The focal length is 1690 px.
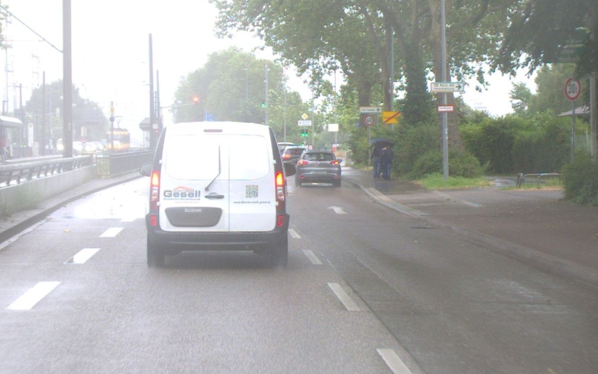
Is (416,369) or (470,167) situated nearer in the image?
(416,369)

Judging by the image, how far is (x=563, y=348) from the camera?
1299 centimetres

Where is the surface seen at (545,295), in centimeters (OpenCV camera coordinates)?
(257, 113, 1774)

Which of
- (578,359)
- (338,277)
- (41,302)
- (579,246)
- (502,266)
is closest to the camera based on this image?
(578,359)

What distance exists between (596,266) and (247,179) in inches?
169

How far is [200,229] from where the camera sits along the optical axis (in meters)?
19.7

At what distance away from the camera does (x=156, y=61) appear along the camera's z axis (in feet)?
64.4

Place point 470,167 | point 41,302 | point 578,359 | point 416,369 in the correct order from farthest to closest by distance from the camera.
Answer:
1. point 470,167
2. point 41,302
3. point 578,359
4. point 416,369

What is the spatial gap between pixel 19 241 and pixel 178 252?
260 inches

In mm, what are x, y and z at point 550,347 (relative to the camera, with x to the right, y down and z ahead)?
(1953, 1240, 13225)

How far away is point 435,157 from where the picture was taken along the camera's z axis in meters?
65.5

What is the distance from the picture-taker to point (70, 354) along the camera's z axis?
12094 millimetres

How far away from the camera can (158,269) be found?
2009cm

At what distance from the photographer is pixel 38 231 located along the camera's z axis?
28650mm

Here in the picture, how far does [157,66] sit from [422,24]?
58.1m

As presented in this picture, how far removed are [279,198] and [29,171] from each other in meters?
15.5

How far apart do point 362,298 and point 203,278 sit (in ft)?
9.89

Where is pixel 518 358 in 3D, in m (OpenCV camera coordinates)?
(1.58, 1.23, 12.25)

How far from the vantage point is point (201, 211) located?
64.4 feet

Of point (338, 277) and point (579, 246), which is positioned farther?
point (579, 246)

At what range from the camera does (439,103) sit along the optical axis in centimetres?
7475

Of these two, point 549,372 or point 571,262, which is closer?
point 549,372

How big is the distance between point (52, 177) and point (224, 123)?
56.7 ft
